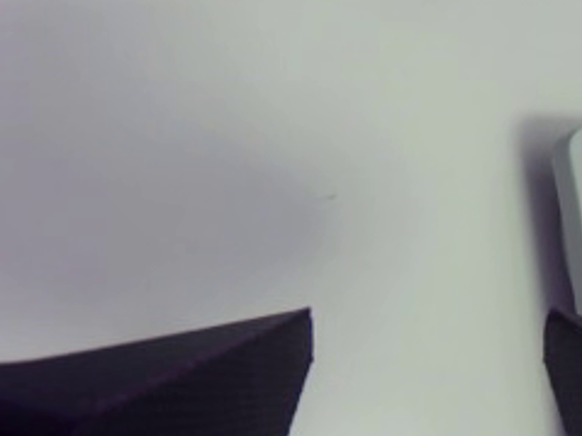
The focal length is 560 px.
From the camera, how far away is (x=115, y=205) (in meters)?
0.18

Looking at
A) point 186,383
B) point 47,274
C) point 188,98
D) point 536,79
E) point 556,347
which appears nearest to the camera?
point 186,383

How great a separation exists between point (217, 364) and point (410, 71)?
0.17 metres

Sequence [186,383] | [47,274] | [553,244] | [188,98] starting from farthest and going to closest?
[553,244] > [188,98] > [47,274] > [186,383]

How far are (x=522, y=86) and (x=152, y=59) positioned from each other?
164mm

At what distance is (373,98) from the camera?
0.703 ft

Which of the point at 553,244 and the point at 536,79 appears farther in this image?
the point at 536,79

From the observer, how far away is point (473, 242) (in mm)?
209

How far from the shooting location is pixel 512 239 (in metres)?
0.21

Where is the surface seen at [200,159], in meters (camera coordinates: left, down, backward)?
(0.032, -0.020, -0.193)

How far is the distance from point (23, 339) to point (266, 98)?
122 mm

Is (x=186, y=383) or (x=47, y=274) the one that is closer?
(x=186, y=383)

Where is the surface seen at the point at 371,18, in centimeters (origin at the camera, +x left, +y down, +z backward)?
(-3.2, -8.5, -22.3)

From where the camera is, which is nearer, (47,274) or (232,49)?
(47,274)

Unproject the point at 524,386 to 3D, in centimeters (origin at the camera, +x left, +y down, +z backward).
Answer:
(-8.9, 6.9, -19.9)

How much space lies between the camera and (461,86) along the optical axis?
0.23 meters

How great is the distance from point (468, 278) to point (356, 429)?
73 mm

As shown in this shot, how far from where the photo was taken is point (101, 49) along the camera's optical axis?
19.3 centimetres

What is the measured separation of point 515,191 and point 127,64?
164 mm

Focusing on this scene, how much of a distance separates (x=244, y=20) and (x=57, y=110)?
81 millimetres

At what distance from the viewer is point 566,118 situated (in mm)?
237

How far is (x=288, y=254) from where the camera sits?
19.2 centimetres

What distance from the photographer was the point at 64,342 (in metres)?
0.17
